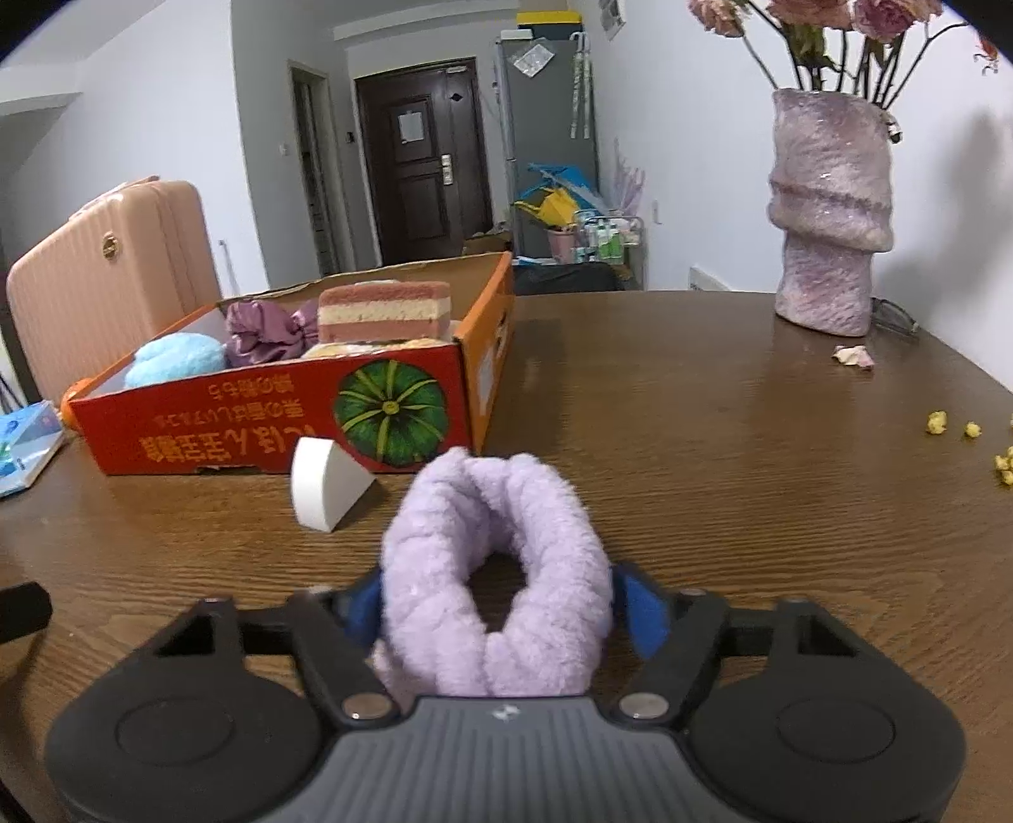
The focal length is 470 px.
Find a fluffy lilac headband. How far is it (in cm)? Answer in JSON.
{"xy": [466, 509], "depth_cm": 14.0}
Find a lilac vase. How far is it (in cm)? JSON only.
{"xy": [831, 204], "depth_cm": 29.5}
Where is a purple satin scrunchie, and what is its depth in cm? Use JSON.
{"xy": [265, 332], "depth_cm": 27.9}
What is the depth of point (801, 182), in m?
0.306
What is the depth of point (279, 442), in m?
0.237
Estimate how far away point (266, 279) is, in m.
2.363
